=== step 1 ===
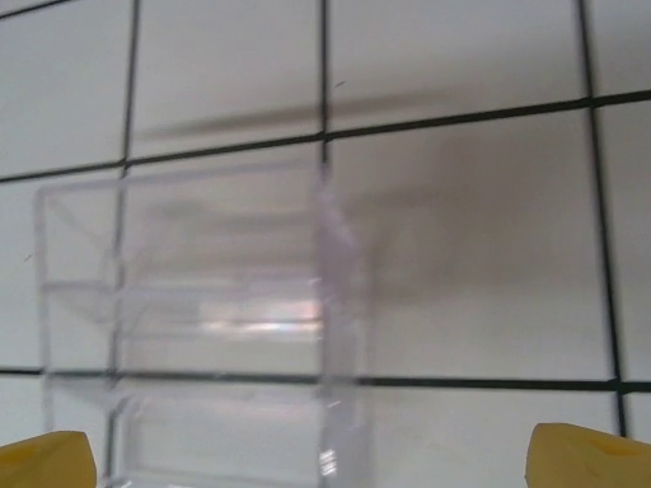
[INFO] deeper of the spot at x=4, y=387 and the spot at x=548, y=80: The spot at x=4, y=387
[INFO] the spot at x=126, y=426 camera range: 8 inches
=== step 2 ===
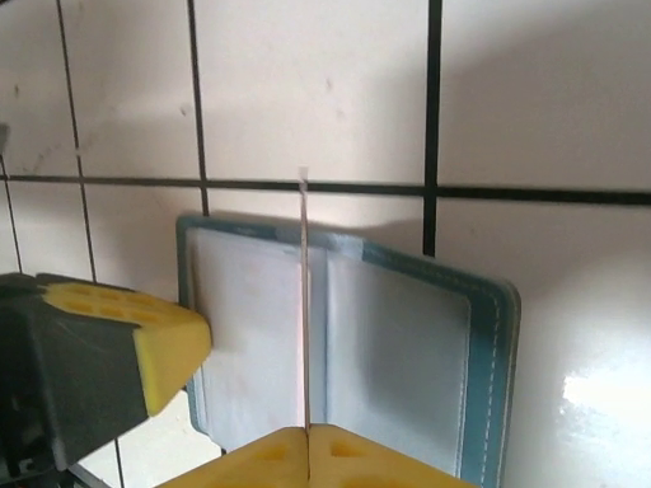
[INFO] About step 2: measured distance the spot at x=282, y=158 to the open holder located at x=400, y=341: 3 inches
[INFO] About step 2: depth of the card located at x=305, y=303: 7 inches
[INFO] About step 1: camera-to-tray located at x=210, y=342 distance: 8 inches
